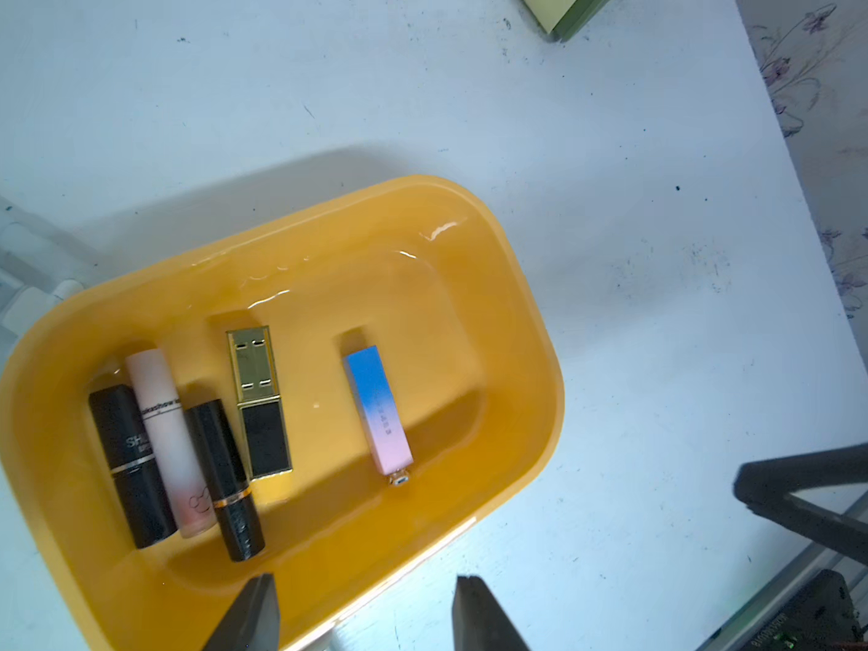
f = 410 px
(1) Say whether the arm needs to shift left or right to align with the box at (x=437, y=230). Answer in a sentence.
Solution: Relative to the end effector, the box at (x=437, y=230) falls on the right.
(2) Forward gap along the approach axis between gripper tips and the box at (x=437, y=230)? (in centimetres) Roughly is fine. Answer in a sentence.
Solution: Moving straight along its axis, the tool tip reaches the level of the box at (x=437, y=230) after 20 cm.
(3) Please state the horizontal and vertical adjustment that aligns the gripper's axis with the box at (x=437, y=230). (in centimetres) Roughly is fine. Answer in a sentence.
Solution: The alignment correction needed for the box at (x=437, y=230) in the end effector's frame is 3 cm right and 4 cm up.
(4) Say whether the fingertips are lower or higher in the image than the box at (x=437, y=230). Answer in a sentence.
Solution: The fingertips are lower in the image.
